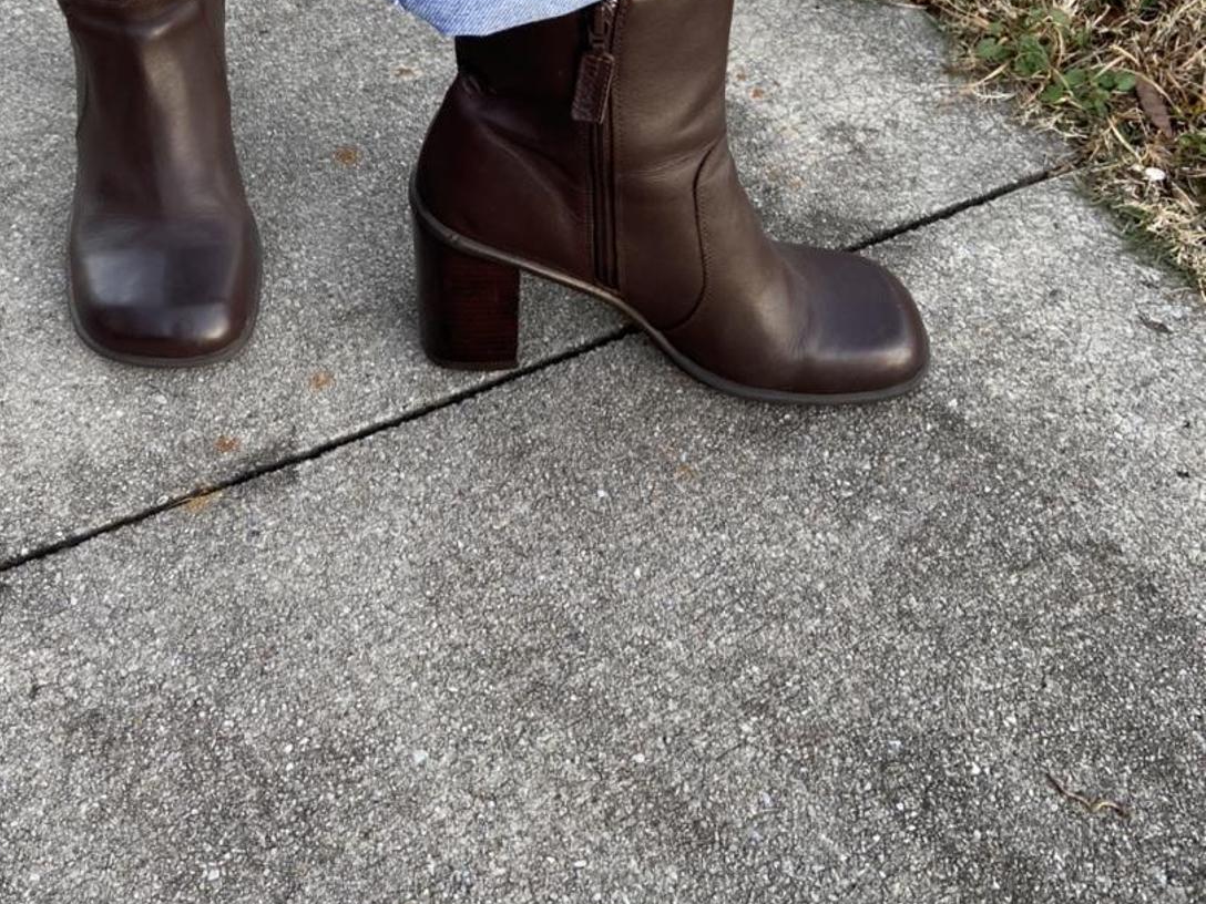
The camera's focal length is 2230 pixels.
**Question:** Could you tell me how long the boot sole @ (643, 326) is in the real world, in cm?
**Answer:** 25.3 cm

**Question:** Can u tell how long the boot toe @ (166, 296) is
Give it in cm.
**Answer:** 9.2 cm

